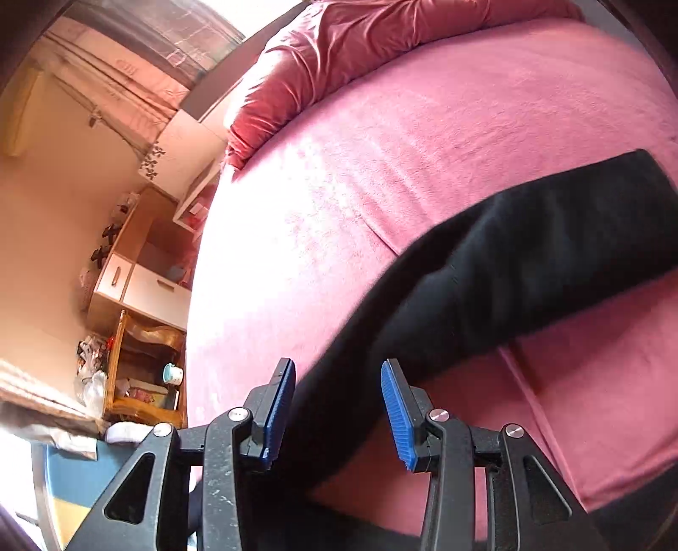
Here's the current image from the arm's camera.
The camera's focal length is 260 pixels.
For this image, determine the depth of point (209, 135). Tell me briefly.
The z-distance from the camera to point (209, 135) is 117.2 cm.
For this image, determine the depth of point (384, 469). Tell me briefly.
The z-distance from the camera to point (384, 469) is 19.2 cm.
For this image, determine the depth of the black pants at (487, 280). Tell me briefly.
The z-distance from the camera to the black pants at (487, 280) is 15.4 cm.
For this image, determine the depth of point (258, 307). Tell me briefly.
The z-distance from the camera to point (258, 307) is 39.0 cm.
For this image, determine the depth of point (299, 241). Tell me briefly.
The z-distance from the camera to point (299, 241) is 39.1 cm.
For this image, determine the depth of point (255, 93). Tell me briefly.
The z-distance from the camera to point (255, 93) is 58.3 cm.
Distance, the black pants at (487, 280) to point (299, 241)? Tell me briefly.
The segment joining the black pants at (487, 280) and point (299, 241) has a length of 29.3 cm.
Work out how far point (258, 307) is from point (134, 218). Tell me briefly.
The distance separating point (258, 307) and point (134, 218) is roughly 163.4 cm.
